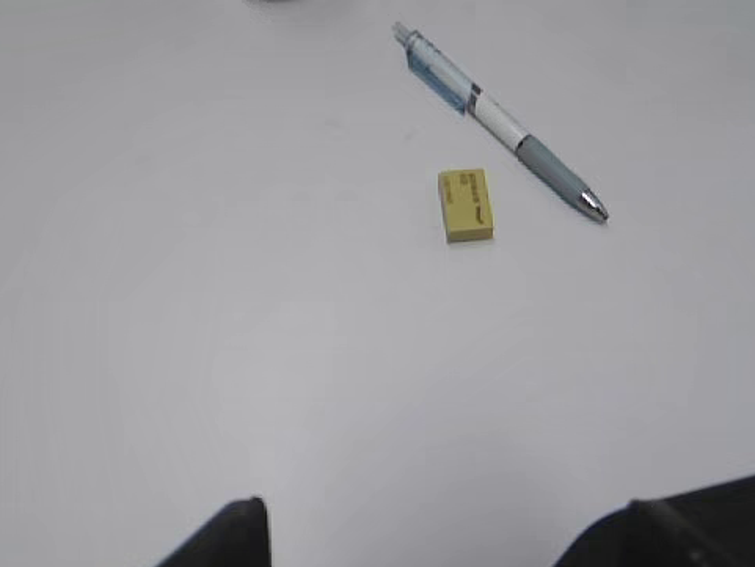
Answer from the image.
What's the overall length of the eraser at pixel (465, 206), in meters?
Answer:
It's about 0.034 meters long.
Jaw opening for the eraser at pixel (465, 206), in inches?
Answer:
Just about 0.9 inches.
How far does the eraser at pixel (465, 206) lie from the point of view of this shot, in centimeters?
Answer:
I'd estimate 35.3 centimeters.
